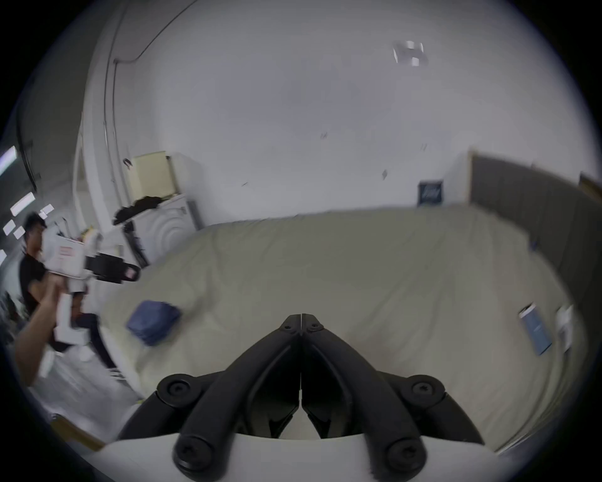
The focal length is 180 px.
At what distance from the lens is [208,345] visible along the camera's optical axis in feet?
1.14

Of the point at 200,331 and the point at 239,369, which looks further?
the point at 200,331

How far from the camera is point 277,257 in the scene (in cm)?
67.5

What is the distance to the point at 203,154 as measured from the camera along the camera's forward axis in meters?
1.24

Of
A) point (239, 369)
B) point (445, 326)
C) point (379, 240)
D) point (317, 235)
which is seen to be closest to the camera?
point (239, 369)

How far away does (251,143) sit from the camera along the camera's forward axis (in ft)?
3.61

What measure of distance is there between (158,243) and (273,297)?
115.9 cm

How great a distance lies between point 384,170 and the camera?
3.136ft

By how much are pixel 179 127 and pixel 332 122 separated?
4.511 feet

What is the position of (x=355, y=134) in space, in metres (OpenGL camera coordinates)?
(0.321, 0.631, -0.905)

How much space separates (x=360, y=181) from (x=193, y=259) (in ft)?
3.48

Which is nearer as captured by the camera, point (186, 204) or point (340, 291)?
point (340, 291)

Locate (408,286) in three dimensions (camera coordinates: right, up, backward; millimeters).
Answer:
(276, -117, -396)

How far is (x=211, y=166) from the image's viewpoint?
126.7 cm

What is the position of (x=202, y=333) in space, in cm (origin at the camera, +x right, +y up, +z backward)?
(-26.3, -24.5, -38.5)

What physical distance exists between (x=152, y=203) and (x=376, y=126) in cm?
162.5

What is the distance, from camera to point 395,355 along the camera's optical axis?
0.26m

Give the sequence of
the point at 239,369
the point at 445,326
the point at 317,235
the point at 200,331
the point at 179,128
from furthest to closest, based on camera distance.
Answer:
1. the point at 179,128
2. the point at 317,235
3. the point at 200,331
4. the point at 445,326
5. the point at 239,369

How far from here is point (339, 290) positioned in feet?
1.48

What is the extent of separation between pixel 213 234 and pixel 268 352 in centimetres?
121.3

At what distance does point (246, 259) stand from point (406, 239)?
0.63 meters

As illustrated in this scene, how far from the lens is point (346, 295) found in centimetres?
42.9
